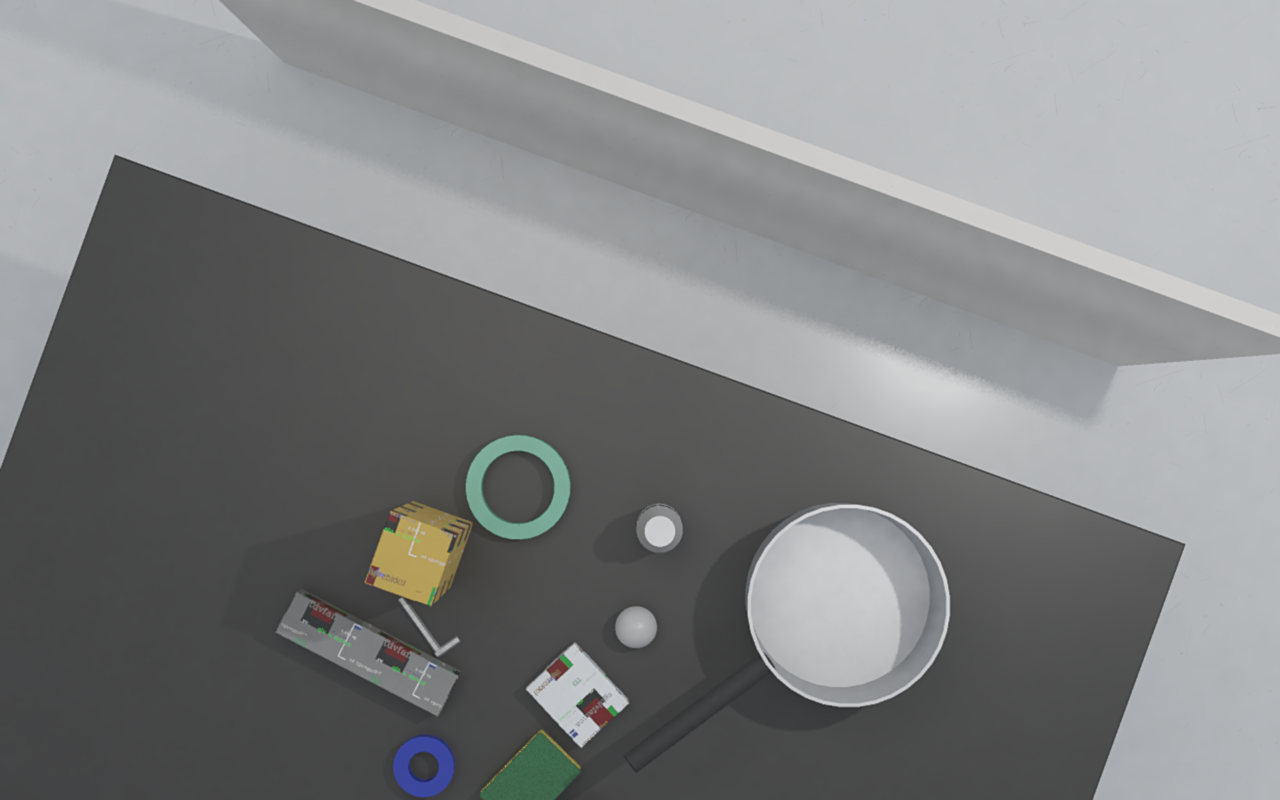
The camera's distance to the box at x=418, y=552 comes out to 218 cm.
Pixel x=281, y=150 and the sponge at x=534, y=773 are 112 cm apart.
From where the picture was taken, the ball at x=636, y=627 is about 236 cm away.
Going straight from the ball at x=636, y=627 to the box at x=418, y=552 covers 29 cm.
